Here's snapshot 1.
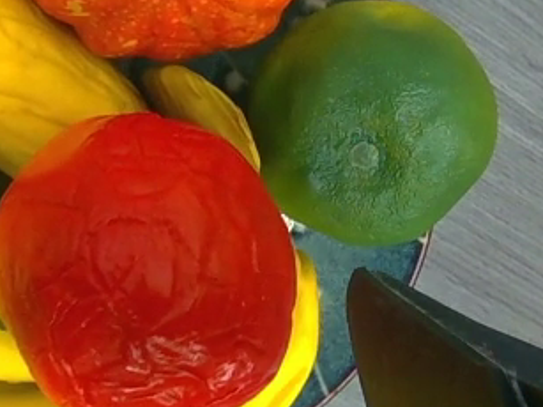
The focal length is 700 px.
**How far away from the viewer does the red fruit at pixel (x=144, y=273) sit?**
13.9 cm

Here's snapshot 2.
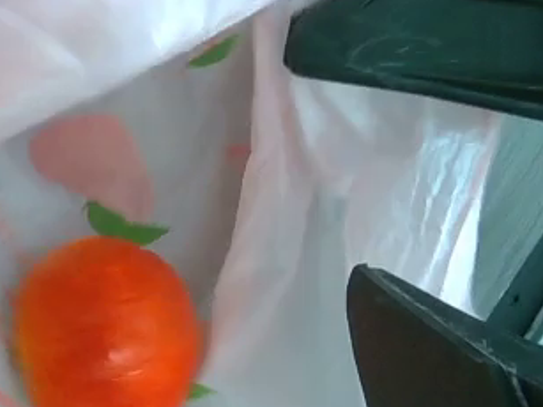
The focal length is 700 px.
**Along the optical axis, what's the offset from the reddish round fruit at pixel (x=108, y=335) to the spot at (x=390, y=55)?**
-8.1 cm

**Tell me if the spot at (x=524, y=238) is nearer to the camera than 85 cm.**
Yes

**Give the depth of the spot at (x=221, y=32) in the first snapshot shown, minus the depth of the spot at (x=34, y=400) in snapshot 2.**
-6.2 cm

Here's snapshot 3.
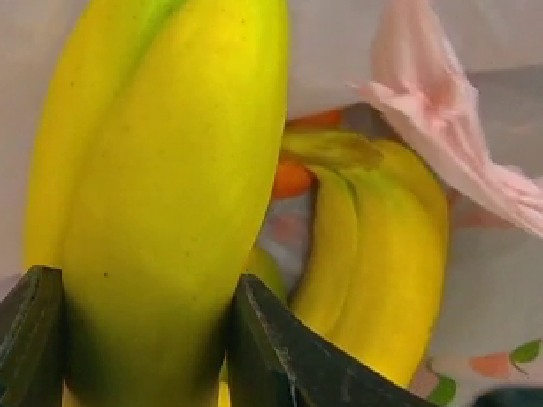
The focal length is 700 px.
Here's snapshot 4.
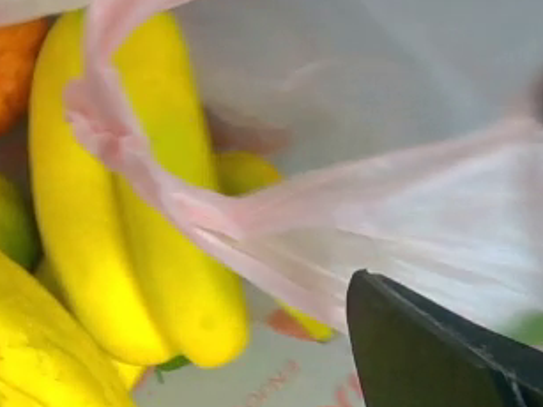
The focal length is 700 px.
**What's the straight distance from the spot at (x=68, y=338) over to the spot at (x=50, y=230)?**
4.1 cm

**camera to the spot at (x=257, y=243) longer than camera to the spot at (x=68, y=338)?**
No

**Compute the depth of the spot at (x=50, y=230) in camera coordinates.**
25.4 cm

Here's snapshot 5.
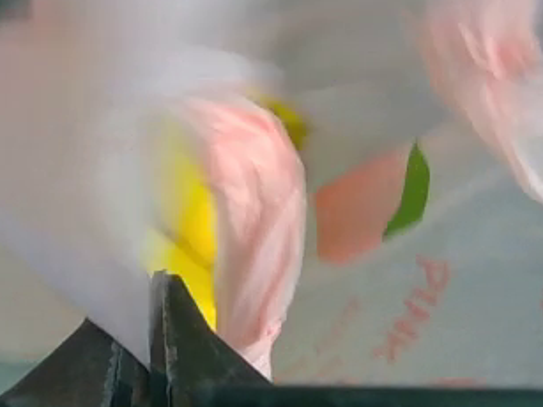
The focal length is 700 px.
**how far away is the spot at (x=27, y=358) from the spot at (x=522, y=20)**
30.8 cm

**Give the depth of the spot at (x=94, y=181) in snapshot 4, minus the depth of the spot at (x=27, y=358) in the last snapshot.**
-13.8 cm

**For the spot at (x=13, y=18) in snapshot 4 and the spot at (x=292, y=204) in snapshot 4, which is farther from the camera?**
The spot at (x=13, y=18) in snapshot 4

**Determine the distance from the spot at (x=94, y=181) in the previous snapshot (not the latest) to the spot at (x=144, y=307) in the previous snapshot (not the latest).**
5.0 cm

